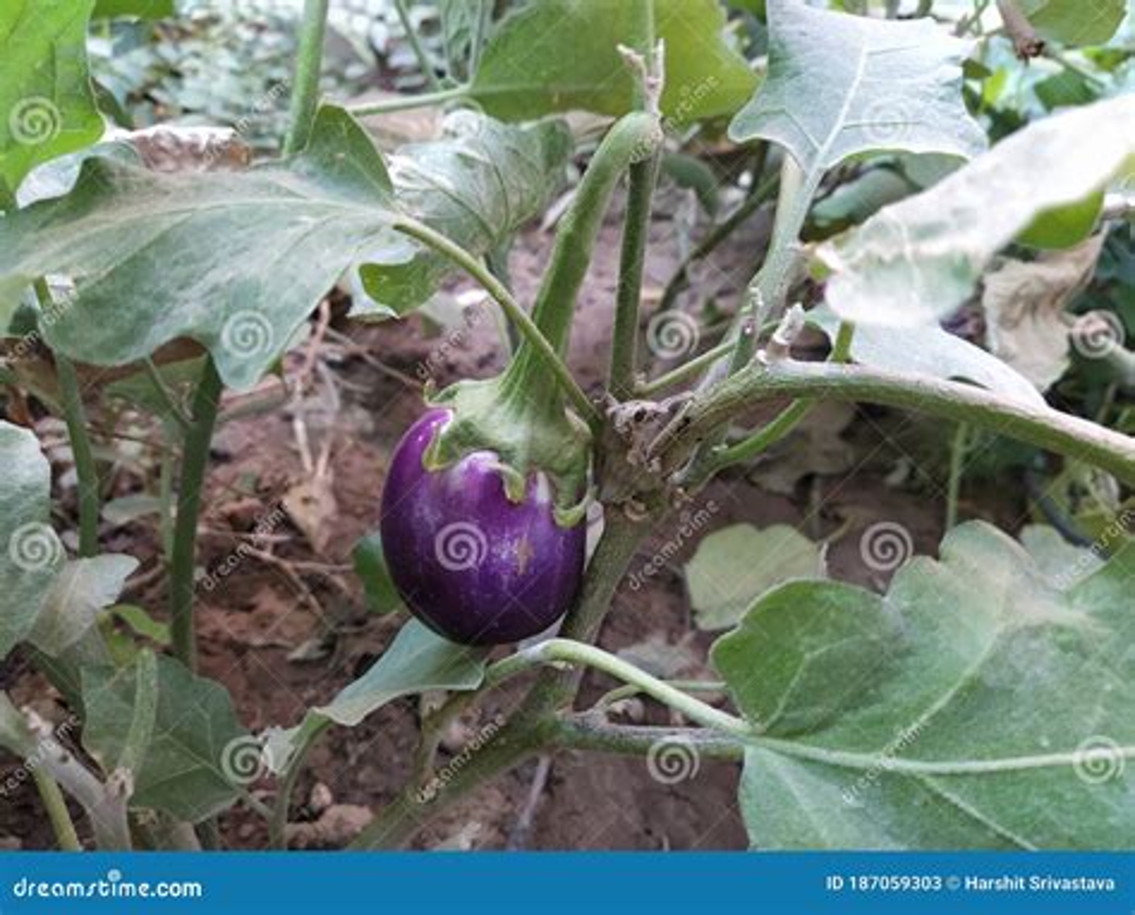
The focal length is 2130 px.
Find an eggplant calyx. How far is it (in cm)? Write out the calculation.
Position in the image: (518, 444)
Edge pixels: (432, 398), (590, 482)
Span in pixels = √((590 - 432)² + (482 - 398)²) = 179 px
Real span ≈ 5.7 cm
Depth = focal length × real span / span in pixels = 2130 × 5.7 / 179 = 67.8 cm
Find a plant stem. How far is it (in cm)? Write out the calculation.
Position in the image: (190, 513)
Edge pixels: (178, 657), (207, 360)
Span in pixels = √((207 - 178)² + (657 - 360)²) = 298 px
Real span ≈ 10.8 cm
Depth = focal length × real span / span in pixels = 2130 × 10.8 / 298 = 77.2 cm
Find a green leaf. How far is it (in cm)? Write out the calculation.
Position in the image: (930, 355)
Edge pixels: (808, 317), (1045, 401)
Span in pixels = √((1045 - 808)² + (401 - 317)²) = 251 px
Real span ≈ 8.4 cm
Depth = focal length × real span / span in pixels = 2130 × 8.4 / 251 = 71.3 cm
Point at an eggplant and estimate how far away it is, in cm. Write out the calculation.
Position in the image: (475, 544)
Edge pixels: (393, 456), (551, 623)
Span in pixels = √((551 - 393)² + (623 - 456)²) = 230 px
Real span ≈ 7.5 cm
Depth = focal length × real span / span in pixels = 2130 × 7.5 / 230 = 69.5 cm
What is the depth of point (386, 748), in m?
0.92
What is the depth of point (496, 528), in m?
0.69
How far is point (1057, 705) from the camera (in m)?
0.62
